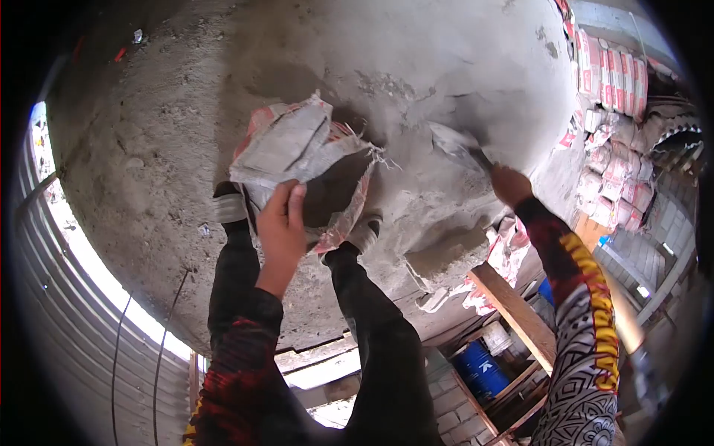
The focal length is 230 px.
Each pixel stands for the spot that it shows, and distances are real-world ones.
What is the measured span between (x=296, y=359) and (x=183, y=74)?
150.3cm

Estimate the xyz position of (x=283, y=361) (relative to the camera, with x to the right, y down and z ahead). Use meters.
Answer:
(-0.499, 0.849, 1.159)

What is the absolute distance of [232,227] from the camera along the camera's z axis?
62.5 cm

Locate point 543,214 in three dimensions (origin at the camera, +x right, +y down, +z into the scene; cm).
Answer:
(28.8, -1.4, 28.3)

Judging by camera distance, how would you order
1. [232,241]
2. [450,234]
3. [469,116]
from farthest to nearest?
[450,234], [232,241], [469,116]

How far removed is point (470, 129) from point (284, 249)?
0.570 m

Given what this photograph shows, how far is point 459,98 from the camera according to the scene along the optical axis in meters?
0.494

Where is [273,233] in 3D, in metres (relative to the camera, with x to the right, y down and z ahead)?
(-0.119, 0.013, 0.284)

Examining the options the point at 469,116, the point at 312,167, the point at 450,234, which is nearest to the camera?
the point at 312,167

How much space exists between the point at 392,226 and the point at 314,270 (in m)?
0.359

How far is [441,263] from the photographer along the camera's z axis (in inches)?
34.48

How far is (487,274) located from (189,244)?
1.215 meters

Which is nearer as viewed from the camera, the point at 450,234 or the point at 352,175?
the point at 352,175

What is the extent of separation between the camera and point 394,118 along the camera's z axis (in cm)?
52.6

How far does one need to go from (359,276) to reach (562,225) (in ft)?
1.927

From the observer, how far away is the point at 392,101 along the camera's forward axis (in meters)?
0.494

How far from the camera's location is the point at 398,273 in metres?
1.093

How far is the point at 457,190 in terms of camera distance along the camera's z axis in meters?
0.812

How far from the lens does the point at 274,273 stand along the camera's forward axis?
11.64 inches

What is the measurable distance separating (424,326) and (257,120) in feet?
5.230

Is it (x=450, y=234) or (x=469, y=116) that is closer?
(x=469, y=116)

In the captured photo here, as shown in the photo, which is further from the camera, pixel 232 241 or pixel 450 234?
pixel 450 234

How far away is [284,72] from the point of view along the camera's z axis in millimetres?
461
